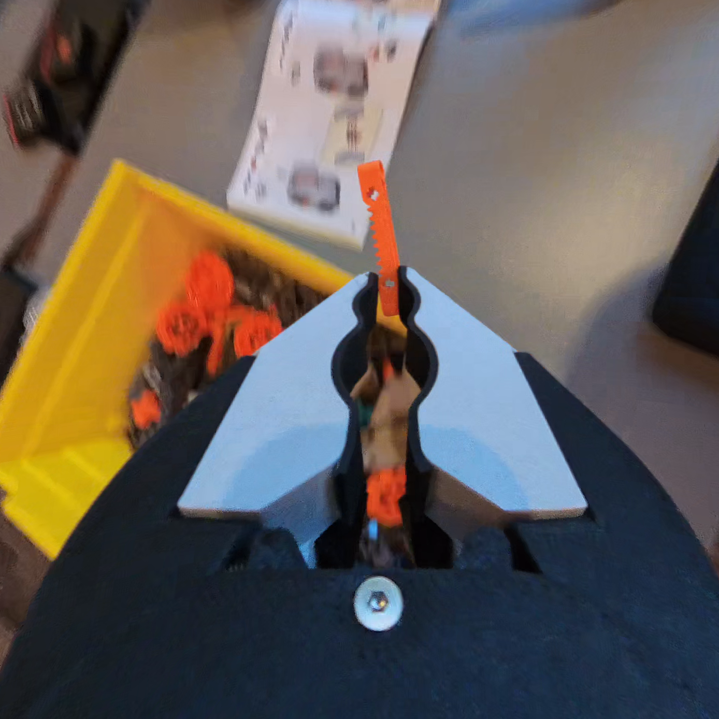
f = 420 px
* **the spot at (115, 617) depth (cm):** 5.9
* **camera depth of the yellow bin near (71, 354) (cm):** 29.5
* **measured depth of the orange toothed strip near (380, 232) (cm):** 14.5
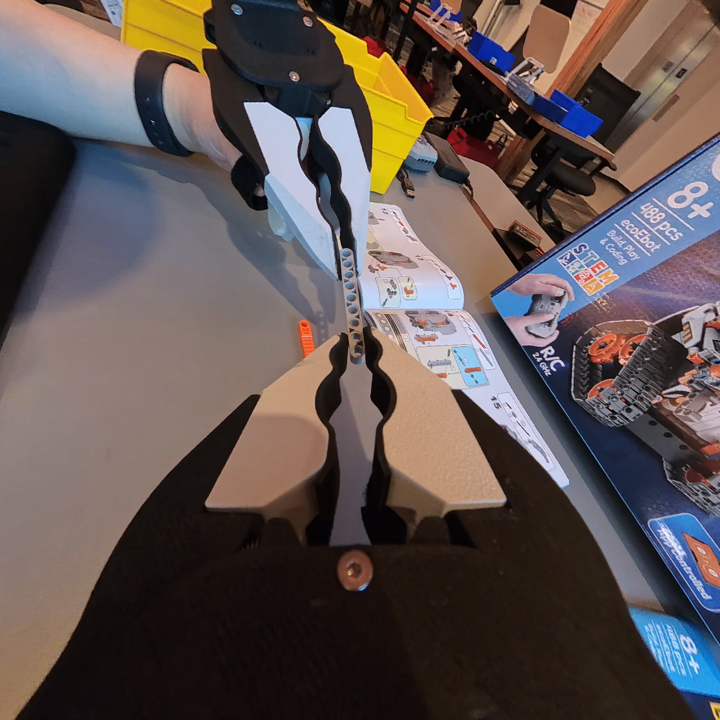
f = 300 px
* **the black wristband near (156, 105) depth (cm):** 22.9
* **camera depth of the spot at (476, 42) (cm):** 208.0
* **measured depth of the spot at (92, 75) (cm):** 21.7
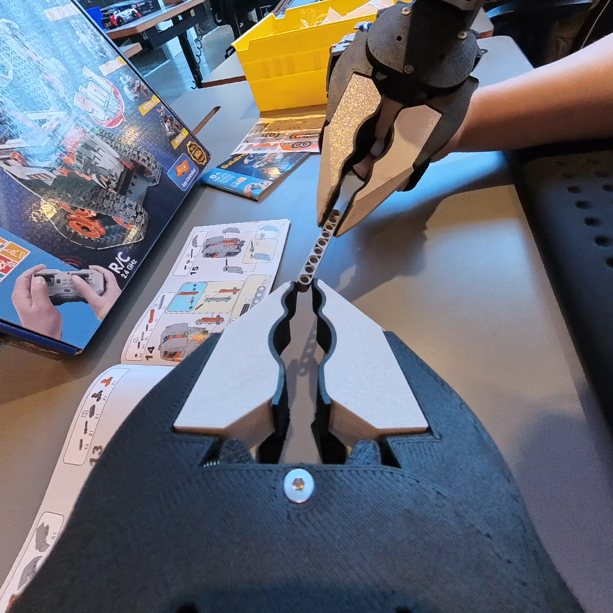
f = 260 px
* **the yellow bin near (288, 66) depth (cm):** 43.8
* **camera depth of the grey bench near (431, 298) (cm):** 21.0
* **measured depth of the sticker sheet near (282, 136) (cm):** 42.7
